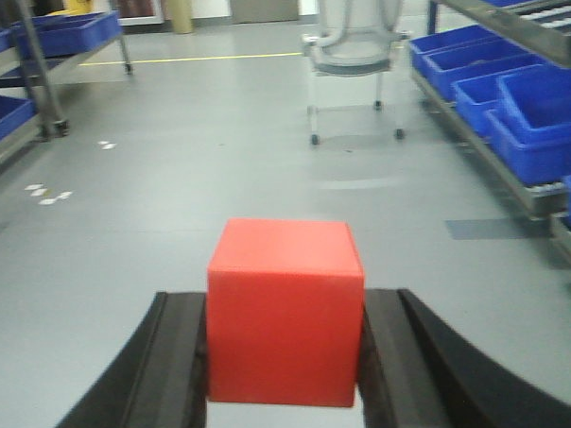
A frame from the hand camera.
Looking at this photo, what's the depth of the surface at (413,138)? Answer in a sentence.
The z-distance from the camera to the surface at (413,138) is 253 cm.
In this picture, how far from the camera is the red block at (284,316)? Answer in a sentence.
The camera is separated from the red block at (284,316) by 11 cm.
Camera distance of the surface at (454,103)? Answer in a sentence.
The surface at (454,103) has a depth from the camera of 232 cm.
